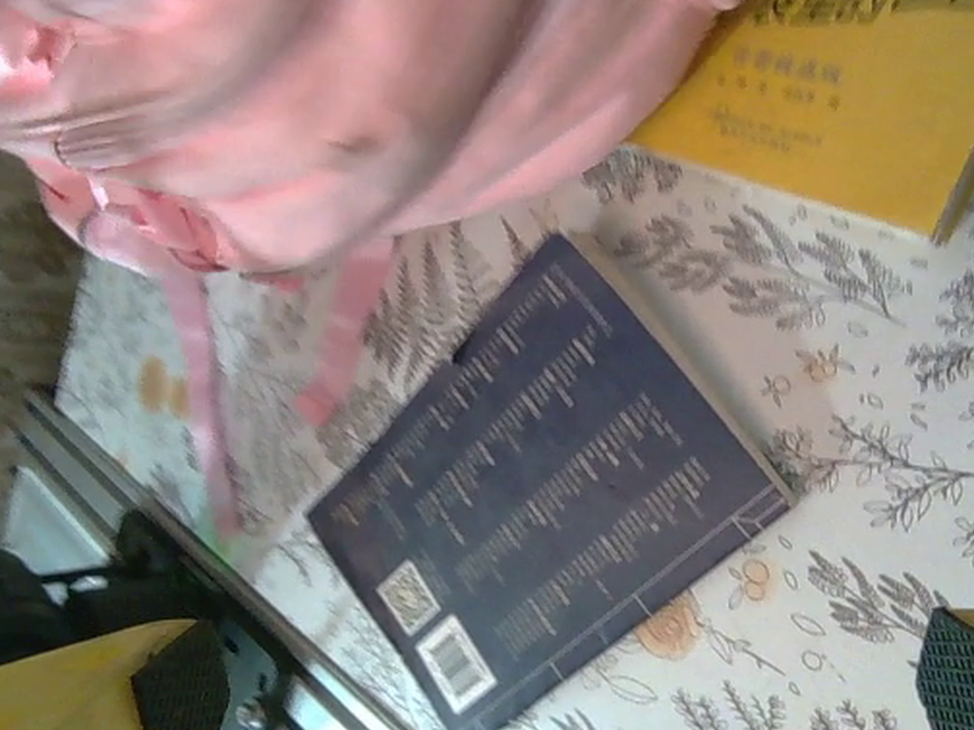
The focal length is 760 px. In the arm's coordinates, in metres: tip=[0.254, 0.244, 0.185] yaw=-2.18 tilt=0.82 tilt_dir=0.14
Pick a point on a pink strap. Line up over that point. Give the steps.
Pink strap: pixel (366, 267)
Where the gripper would land: (897, 533)
Error right in the image: about -0.245 m
Error up in the image: about 0.124 m
Image right, in the arm's axes = (cos(yaw), sin(yaw)) = (cos(-2.18), sin(-2.18)) = (-0.572, -0.820)
Image up, in the arm's axes = (-sin(yaw), cos(yaw)) = (0.820, -0.572)
Move = error right * image right + error up * image up = -0.245 * (-0.572, -0.820) + 0.124 * (0.820, -0.572) = (0.242, 0.130) m
Goal = tip + move = (0.254, 0.244) + (0.242, 0.130) = (0.496, 0.374) m
Distance to move = sqrt(0.242^2 + 0.130^2) = 0.275 m
Already lined up (within 0.02 m)? 0.275 >= 0.02, so no
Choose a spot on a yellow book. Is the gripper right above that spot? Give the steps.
Yellow book: pixel (855, 85)
Where the gripper would land: (897, 533)
Error right in the image: about 0.002 m
Error up in the image: about 0.137 m
Image right, in the arm's axes = (cos(yaw), sin(yaw)) = (cos(-2.18), sin(-2.18)) = (-0.572, -0.820)
Image up, in the arm's axes = (-sin(yaw), cos(yaw)) = (0.820, -0.572)
Move = error right * image right + error up * image up = 0.002 * (-0.572, -0.820) + 0.137 * (0.820, -0.572) = (0.111, -0.080) m
Goal = tip + move = (0.254, 0.244) + (0.111, -0.080) = (0.365, 0.164) m
Distance to move = sqrt(0.111^2 + (-0.080)^2) = 0.137 m
Lined up (within 0.02 m)? 0.137 >= 0.02, so no
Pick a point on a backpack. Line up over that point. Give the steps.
Backpack: pixel (261, 89)
Where the gripper would land: (897, 533)
Error right in the image: about -0.144 m
Error up in the image: about 0.138 m
Image right, in the arm's axes = (cos(yaw), sin(yaw)) = (cos(-2.18), sin(-2.18)) = (-0.572, -0.820)
Image up, in the arm's axes = (-sin(yaw), cos(yaw)) = (0.820, -0.572)
Move = error right * image right + error up * image up = -0.144 * (-0.572, -0.820) + 0.138 * (0.820, -0.572) = (0.196, 0.039) m
Goal = tip + move = (0.254, 0.244) + (0.196, 0.039) = (0.450, 0.283) m
Distance to move = sqrt(0.196^2 + 0.039^2) = 0.200 m
Already lined up (within 0.02 m)? 0.200 >= 0.02, so no
